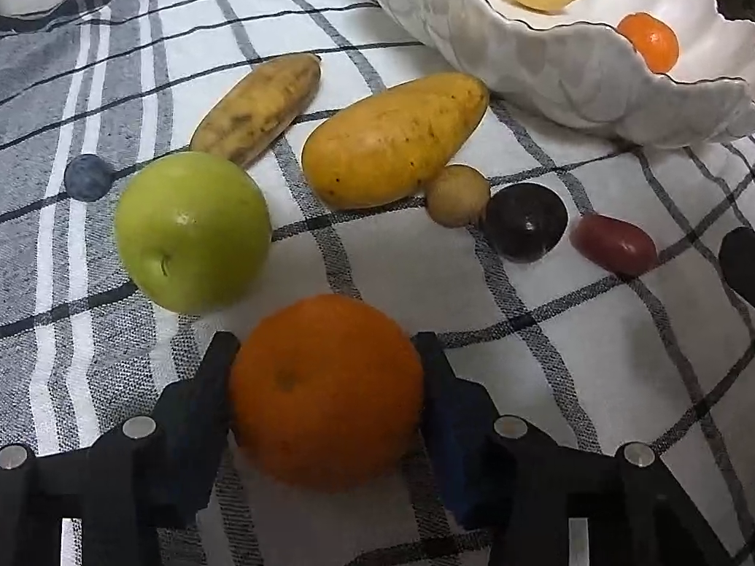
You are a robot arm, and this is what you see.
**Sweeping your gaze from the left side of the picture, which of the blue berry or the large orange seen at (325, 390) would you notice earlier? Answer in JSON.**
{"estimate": "the blue berry"}

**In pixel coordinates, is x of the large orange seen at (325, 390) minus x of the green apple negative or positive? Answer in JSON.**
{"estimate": "positive"}

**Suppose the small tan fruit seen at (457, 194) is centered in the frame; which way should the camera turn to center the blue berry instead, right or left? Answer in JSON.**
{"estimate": "left"}

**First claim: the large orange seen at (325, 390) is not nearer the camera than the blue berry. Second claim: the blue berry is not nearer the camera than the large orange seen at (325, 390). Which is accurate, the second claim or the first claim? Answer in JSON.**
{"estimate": "the second claim"}

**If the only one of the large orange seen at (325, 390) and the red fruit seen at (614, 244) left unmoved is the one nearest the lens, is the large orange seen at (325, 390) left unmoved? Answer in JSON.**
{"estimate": "yes"}

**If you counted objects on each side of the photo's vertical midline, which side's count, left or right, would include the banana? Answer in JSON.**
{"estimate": "left"}

